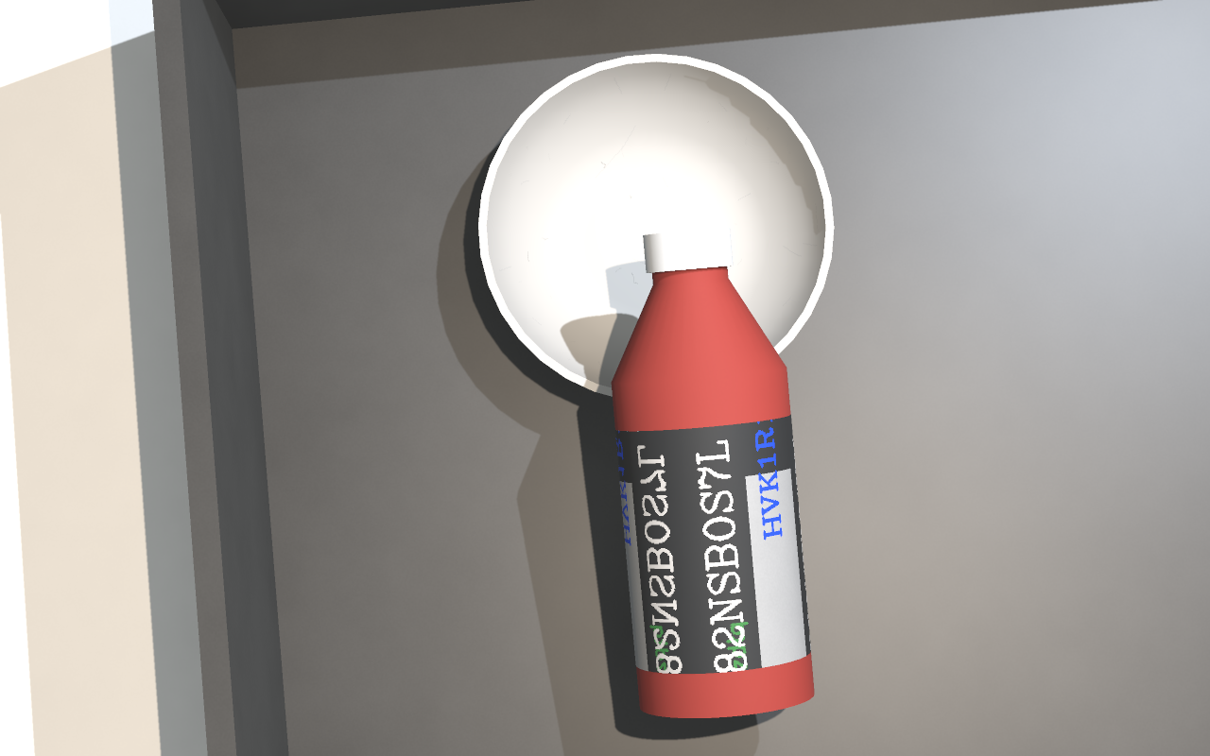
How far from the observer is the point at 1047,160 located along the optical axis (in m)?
0.862

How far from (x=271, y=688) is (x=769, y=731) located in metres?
0.181

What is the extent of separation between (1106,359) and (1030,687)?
0.411 feet

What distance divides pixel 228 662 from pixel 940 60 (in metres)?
0.356

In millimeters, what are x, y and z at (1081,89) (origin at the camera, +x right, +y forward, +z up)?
(181, 866, 110)

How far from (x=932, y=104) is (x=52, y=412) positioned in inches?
13.82

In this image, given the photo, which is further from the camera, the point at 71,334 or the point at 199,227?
the point at 71,334

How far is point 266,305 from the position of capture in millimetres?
855

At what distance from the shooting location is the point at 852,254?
857mm

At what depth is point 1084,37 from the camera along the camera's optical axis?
0.869 meters

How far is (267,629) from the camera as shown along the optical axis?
0.808 meters

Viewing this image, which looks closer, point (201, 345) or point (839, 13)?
point (201, 345)

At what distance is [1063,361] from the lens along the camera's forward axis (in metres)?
0.852

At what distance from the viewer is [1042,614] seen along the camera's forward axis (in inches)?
33.02

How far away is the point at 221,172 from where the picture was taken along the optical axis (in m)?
0.806

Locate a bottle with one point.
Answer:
[709,494]

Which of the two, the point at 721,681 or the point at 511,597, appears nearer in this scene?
the point at 721,681

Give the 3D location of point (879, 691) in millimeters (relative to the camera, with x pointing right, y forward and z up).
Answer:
(101, 835, -115)
